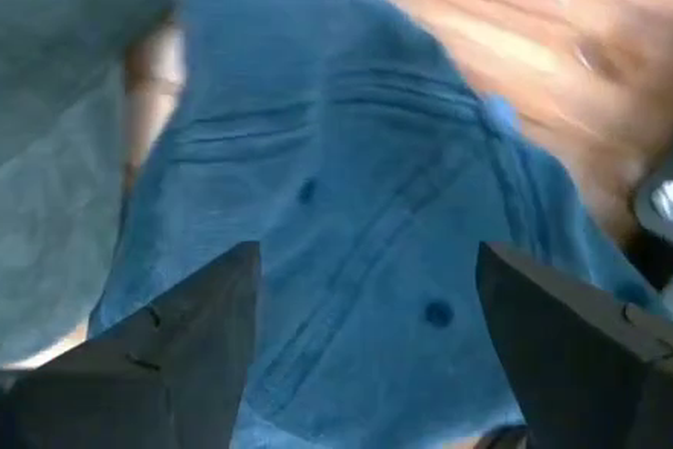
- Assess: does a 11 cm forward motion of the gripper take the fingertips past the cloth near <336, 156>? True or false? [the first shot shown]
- True.
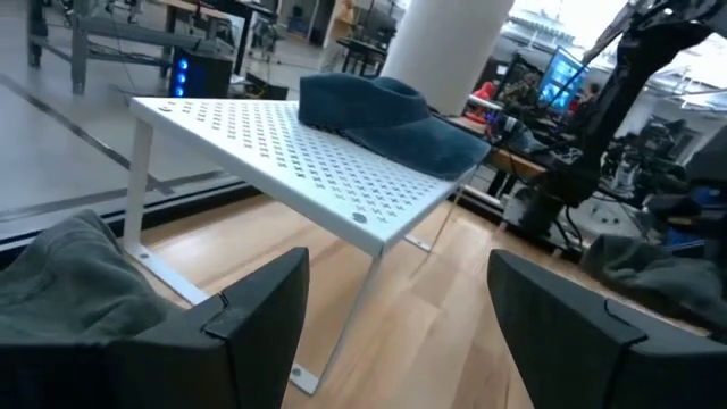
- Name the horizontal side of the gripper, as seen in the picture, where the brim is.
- Right.
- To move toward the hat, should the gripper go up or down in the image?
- Up.
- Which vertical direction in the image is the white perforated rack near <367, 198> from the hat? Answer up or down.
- Down.
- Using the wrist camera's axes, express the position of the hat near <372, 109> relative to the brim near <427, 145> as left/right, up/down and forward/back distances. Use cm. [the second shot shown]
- 5.7 cm left; 3.7 cm up; 0.1 cm back.
